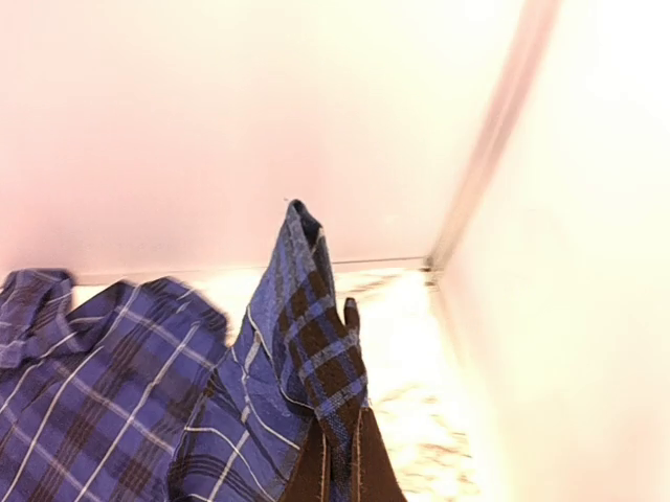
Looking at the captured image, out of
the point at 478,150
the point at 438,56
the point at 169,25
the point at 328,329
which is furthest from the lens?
the point at 478,150

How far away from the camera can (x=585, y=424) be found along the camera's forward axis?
275mm

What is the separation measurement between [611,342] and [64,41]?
622 mm

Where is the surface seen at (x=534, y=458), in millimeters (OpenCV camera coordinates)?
(260, 263, 346)

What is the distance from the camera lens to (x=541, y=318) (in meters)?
0.365

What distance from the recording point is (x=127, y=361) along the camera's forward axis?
0.432 metres

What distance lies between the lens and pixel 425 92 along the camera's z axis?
384 mm

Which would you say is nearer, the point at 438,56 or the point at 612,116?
the point at 612,116

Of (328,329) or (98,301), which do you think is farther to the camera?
(98,301)

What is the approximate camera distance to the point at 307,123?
0.402 metres

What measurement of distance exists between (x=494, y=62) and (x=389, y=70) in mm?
131

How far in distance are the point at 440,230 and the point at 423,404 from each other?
280 millimetres

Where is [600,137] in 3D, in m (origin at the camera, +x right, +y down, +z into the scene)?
(0.258, -0.105, 0.260)

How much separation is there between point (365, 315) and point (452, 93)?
337 mm

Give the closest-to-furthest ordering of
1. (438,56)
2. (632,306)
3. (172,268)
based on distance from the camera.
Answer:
(632,306) → (438,56) → (172,268)

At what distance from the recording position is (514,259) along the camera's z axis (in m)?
0.420

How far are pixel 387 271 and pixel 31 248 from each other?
2.034 feet

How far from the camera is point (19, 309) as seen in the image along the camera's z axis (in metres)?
0.451

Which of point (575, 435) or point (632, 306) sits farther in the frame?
point (575, 435)

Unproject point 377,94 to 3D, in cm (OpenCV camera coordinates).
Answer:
(5.8, -17.5, 38.2)

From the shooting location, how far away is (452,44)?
0.337 m

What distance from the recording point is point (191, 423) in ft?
1.291

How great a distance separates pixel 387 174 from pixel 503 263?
0.198 m
